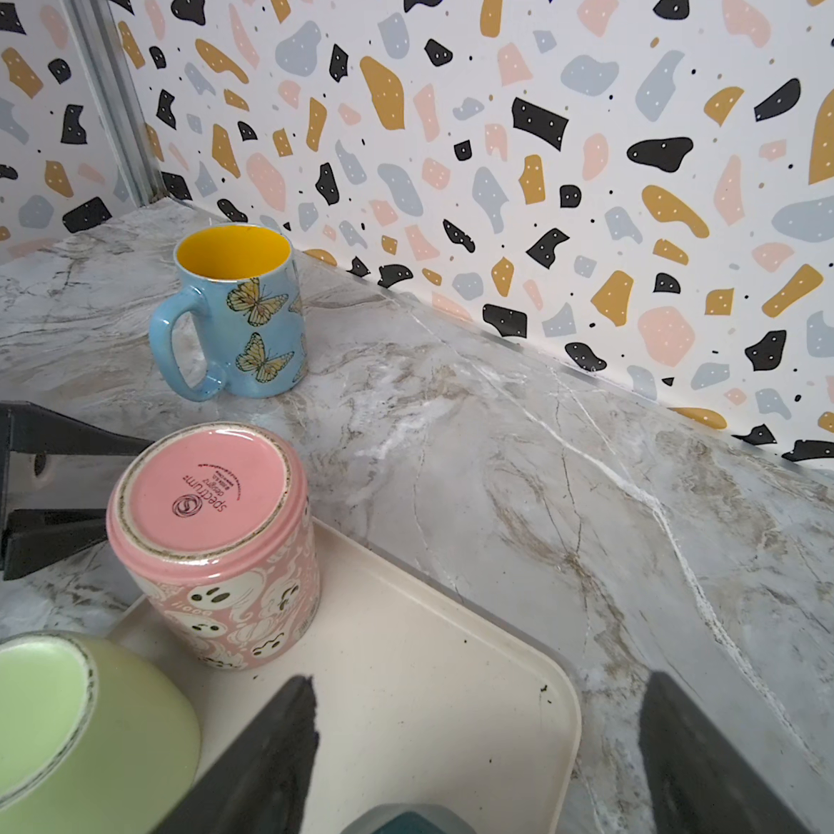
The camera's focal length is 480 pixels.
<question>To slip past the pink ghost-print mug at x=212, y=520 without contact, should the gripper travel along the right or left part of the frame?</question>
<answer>Right</answer>
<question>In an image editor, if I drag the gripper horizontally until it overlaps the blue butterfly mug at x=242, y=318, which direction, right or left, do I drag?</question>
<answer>Left</answer>
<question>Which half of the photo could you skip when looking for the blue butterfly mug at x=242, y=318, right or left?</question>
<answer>Right</answer>
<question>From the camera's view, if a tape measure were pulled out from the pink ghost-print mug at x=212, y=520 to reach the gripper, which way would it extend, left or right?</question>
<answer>Right</answer>
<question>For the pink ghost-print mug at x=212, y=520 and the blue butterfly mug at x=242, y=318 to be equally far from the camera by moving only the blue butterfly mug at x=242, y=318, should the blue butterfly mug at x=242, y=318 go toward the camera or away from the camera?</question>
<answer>Toward the camera</answer>
